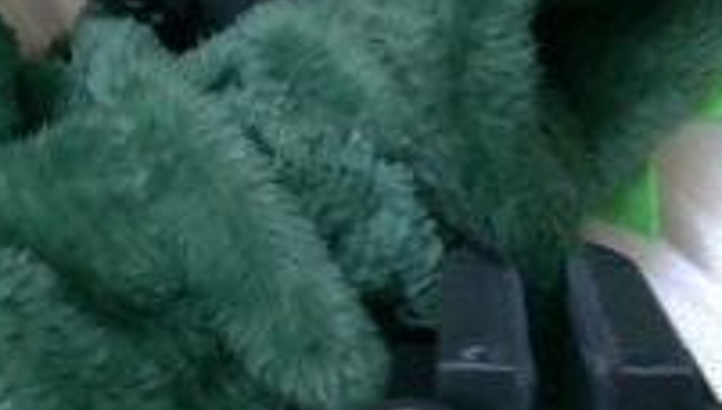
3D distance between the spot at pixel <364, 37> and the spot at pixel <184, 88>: 2.4 cm
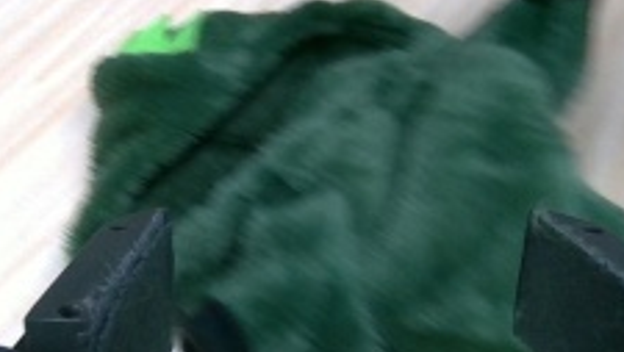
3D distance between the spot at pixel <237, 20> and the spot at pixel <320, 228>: 8.2 cm
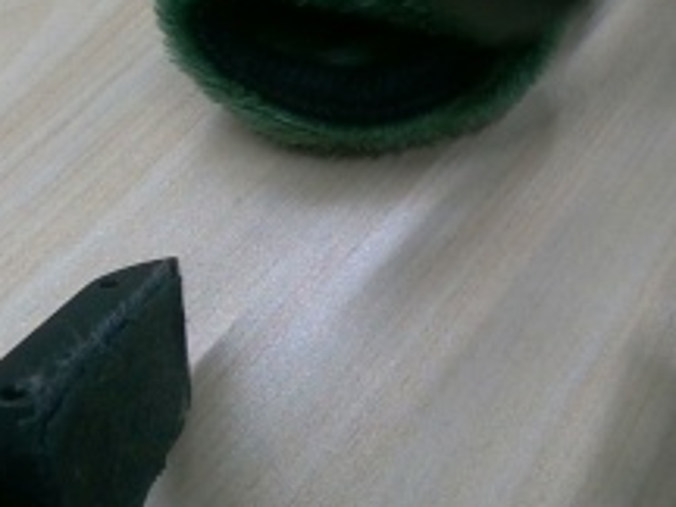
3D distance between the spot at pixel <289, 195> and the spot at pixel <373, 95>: 2.3 cm
